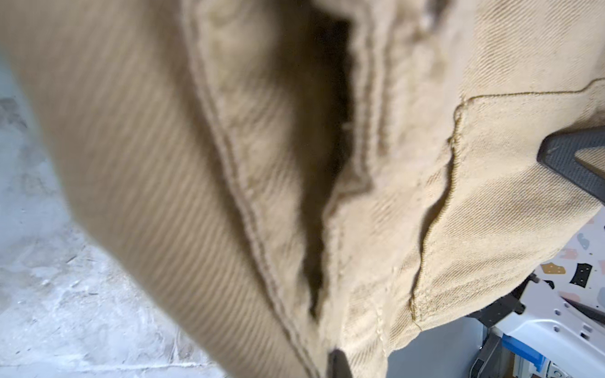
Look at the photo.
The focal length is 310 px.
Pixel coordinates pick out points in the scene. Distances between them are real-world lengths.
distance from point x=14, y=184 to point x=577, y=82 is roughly 318 mm
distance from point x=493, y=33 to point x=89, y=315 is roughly 283 mm
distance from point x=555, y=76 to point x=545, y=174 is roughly 59 mm
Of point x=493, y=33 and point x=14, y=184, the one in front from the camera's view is point x=493, y=33.
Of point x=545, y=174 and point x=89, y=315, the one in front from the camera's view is point x=545, y=174.
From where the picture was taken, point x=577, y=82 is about 158 mm away.
